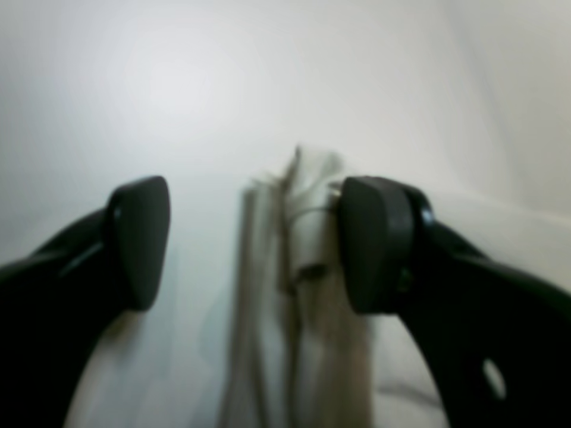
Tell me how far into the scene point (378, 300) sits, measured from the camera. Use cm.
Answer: 8.5 centimetres.
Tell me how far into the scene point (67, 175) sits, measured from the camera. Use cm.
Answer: 12.9 centimetres.
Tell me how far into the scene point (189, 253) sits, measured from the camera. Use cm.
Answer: 14.8 centimetres.
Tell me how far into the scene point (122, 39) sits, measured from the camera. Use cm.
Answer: 14.3 centimetres.
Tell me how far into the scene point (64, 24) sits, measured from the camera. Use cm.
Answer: 13.3 centimetres.
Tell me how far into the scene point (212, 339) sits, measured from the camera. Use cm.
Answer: 14.8 centimetres.
